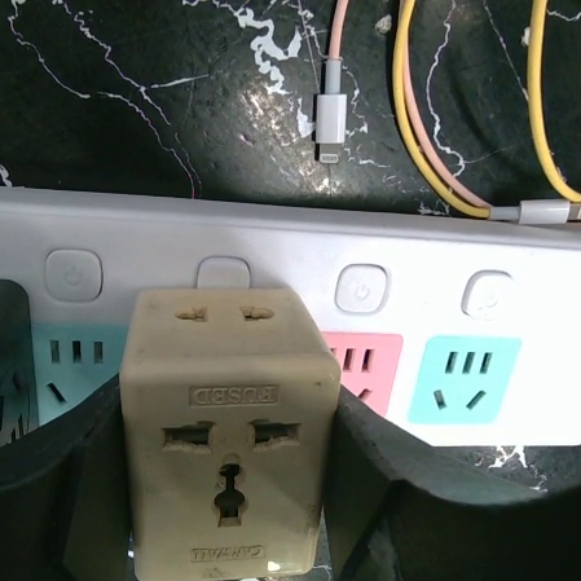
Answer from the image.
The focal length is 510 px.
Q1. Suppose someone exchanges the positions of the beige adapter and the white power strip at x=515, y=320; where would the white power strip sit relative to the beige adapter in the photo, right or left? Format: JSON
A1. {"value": "left"}

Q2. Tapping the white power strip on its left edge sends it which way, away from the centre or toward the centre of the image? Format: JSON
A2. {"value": "away from the centre"}

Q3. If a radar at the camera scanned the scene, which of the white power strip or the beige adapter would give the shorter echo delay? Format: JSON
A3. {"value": "the beige adapter"}

